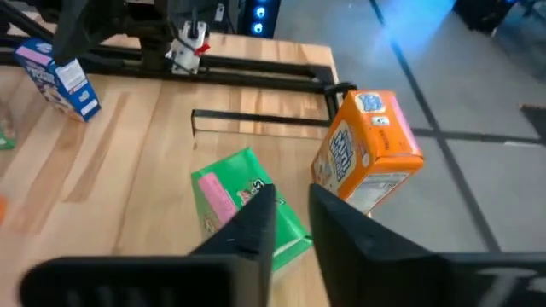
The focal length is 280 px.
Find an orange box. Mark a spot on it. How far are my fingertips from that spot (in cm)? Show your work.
Where the fingertips would meet: at (298, 199), depth: about 10.9 cm
Orange box: at (368, 158), depth: about 19.7 cm
Ahead = object depth - fingertip depth = 19.7 - 10.9 = 8.8 cm
Right of the fingertips: about 5.9 cm
Down from the fingertips: about -1.4 cm
Distance = sqrt(ahead^2 + right^2 + down^2) = sqrt(8.8^2 + 5.9^2 + (-1.4)^2) = 10.7 cm
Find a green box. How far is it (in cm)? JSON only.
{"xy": [237, 171], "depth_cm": 16.5}
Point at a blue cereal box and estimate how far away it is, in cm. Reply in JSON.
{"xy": [61, 81], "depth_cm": 41.7}
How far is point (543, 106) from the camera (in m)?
2.148
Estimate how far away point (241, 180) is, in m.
0.161
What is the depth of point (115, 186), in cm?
43.2
